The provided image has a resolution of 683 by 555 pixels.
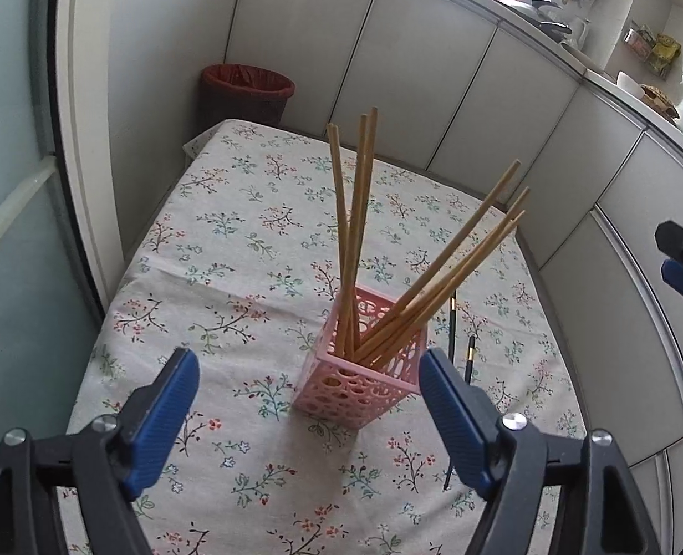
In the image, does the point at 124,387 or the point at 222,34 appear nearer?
the point at 124,387

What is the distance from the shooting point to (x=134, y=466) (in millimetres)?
59

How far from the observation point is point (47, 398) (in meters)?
0.256

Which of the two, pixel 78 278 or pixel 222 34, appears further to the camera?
pixel 222 34

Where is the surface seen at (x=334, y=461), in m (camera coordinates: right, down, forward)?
(-0.003, 0.156, 0.259)

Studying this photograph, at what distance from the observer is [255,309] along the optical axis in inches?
12.91

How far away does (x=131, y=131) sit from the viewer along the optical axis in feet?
1.639

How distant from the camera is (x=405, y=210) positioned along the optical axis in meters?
0.535

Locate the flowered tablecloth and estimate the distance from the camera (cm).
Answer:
(234, 225), 38.9 cm

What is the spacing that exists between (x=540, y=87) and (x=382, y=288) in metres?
1.077

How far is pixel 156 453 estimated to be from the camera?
0.070 m

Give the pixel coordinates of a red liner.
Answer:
(247, 87)

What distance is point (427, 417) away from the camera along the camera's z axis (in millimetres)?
317

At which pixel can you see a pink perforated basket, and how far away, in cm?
(361, 376), 22.3 cm

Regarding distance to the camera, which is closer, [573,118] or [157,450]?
[157,450]

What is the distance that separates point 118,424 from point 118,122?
57.7 cm

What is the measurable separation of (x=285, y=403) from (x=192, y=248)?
193 millimetres

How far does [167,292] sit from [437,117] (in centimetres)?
106.4

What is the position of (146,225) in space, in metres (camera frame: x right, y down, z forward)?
(-0.465, -0.122, 0.714)

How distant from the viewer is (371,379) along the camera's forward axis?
21.3 cm
